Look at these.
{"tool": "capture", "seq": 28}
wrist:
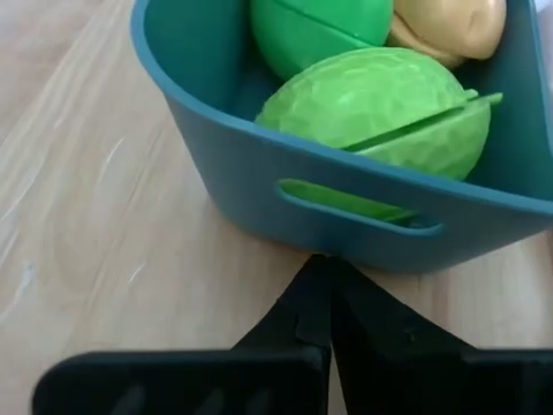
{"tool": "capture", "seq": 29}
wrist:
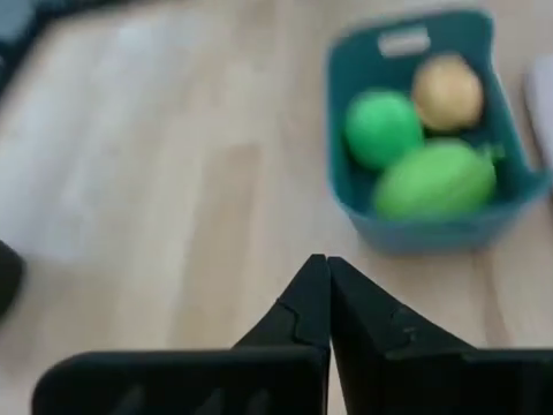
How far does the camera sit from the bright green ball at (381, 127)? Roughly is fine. 8 inches
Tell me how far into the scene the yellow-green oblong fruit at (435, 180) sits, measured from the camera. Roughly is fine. 7 inches
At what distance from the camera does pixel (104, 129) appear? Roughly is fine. 14 inches
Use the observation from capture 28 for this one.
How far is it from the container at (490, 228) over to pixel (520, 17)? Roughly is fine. 3 inches
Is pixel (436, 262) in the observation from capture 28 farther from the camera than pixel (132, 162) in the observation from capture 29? no
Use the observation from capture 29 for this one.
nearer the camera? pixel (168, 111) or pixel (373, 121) pixel (373, 121)
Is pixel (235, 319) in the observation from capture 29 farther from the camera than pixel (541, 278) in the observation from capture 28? yes
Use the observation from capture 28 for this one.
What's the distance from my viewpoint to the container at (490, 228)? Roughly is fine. 3 inches
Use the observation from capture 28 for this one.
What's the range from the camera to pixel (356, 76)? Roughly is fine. 4 inches
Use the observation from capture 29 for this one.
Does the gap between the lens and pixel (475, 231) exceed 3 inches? yes
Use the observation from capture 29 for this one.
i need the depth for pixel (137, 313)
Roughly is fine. 10 inches
